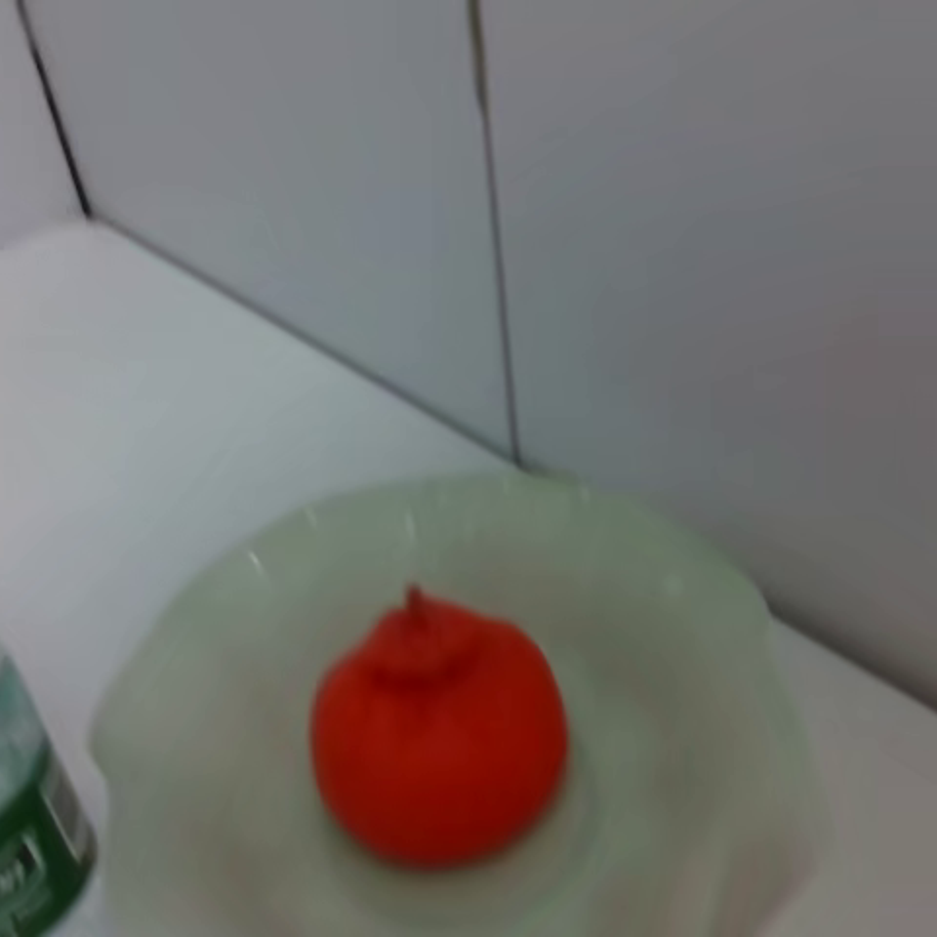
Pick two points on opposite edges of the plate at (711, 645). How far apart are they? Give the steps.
Real size ≈ 21.7 cm
Edges: (102, 703), (789, 703)
Apparent size = 789 - 102 = 687 px
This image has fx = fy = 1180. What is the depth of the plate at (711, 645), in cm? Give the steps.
Depth = focal length × real size / apparent size = 1180 × 21.7 / 687 = 37.3 cm
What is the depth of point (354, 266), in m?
0.581
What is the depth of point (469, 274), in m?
0.514
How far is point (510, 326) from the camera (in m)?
0.510
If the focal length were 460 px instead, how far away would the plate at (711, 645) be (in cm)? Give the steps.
Depth = focal length × real size / apparent size = 460 × 21.7 / 687 = 14.5 cm
